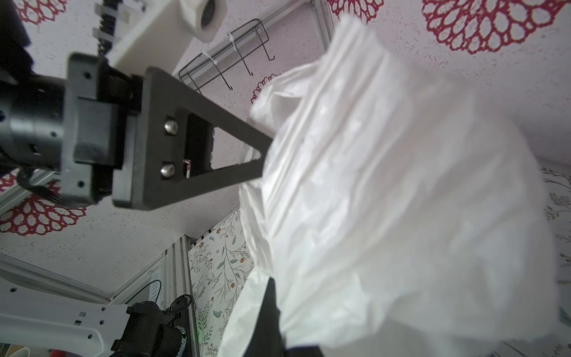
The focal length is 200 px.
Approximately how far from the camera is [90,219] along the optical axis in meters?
0.54

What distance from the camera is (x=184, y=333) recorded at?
432mm

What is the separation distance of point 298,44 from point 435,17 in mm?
334

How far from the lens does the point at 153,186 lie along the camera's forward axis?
0.339 feet

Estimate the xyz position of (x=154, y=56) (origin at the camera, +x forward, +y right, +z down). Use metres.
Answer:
(0.125, -0.081, -0.068)

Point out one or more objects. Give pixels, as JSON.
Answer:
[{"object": "bag", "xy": [386, 201]}]

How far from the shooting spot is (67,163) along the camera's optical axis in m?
0.10

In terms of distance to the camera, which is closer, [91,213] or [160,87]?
[160,87]

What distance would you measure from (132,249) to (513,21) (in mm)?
986

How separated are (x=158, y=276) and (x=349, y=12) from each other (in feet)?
2.91

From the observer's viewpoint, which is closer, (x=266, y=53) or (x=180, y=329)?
(x=180, y=329)

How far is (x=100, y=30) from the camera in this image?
125 mm

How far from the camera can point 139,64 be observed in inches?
4.73

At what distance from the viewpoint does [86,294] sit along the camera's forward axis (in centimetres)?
58.8

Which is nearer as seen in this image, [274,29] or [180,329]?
[180,329]

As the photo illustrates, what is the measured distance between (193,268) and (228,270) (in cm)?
13.5

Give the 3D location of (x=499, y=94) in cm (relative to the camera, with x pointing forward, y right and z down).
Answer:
(37.8, 40.9, -14.0)

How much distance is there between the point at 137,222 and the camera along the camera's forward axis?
595 millimetres
